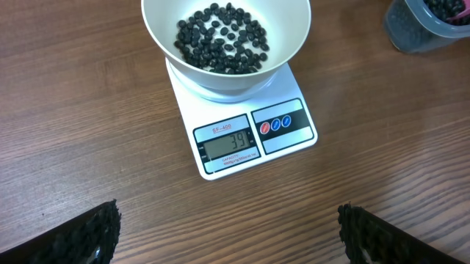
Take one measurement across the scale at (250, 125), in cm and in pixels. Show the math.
Real size: about 15.1 cm
Opposite edges: (183, 121), (297, 85)
Size in pixels = sqrt((297 - 183)^2 + (121 - 85)^2) = 120 px
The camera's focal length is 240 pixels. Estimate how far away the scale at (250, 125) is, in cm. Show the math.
Distance = focal length * real size / size in pixels = 240 * 15.1 / 120 = 30.2 cm
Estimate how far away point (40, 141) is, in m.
0.276
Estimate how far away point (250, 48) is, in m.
0.294
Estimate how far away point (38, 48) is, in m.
0.310
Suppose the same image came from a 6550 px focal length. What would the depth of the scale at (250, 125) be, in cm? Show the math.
Distance = focal length * real size / size in pixels = 6550 * 15.1 / 120 = 824.2 cm
